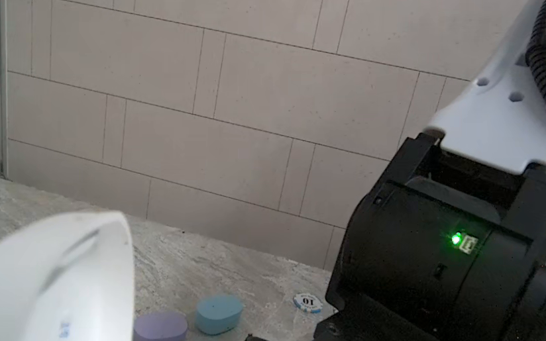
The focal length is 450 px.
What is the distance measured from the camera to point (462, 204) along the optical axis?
7.58 inches

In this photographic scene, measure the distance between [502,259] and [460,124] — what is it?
0.064 m

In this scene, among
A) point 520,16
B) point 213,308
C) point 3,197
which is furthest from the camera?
point 3,197

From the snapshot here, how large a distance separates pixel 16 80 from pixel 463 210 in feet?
2.691

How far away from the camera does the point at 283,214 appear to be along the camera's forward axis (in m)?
0.777

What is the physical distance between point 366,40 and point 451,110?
48.7 cm

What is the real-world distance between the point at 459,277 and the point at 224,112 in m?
0.596

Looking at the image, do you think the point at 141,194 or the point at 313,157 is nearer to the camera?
the point at 313,157

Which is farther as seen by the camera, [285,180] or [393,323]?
[285,180]

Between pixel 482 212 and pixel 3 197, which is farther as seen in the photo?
pixel 3 197

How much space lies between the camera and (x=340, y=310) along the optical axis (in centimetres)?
20.8

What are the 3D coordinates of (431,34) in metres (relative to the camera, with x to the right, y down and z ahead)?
(0.222, -0.180, 0.666)

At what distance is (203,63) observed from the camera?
723 millimetres

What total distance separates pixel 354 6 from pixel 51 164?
60.1 centimetres

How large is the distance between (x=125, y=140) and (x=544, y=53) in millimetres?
685

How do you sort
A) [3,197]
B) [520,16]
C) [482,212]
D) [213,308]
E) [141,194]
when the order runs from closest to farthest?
[482,212]
[520,16]
[213,308]
[3,197]
[141,194]

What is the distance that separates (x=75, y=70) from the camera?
29.73 inches

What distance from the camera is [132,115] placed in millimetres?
764

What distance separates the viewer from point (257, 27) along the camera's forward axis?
0.695 metres

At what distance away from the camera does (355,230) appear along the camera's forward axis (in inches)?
7.95

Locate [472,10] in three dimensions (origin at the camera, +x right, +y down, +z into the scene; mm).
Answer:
(270, -205, 651)

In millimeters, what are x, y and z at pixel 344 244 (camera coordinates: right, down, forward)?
(31, 32, 207)

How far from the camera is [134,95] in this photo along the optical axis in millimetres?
754
